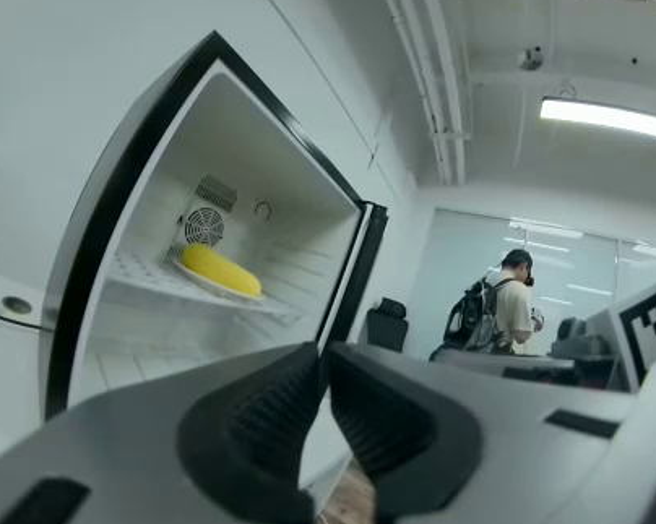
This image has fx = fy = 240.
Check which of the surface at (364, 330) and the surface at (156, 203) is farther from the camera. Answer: the surface at (364, 330)
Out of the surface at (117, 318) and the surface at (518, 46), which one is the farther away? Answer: the surface at (518, 46)
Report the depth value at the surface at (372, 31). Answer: 1.37m
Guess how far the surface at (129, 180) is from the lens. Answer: 0.16m
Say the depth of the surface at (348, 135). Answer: 1.50m
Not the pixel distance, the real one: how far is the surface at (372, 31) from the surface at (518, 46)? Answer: 1.29m
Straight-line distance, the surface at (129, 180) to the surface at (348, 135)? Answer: 1.58m
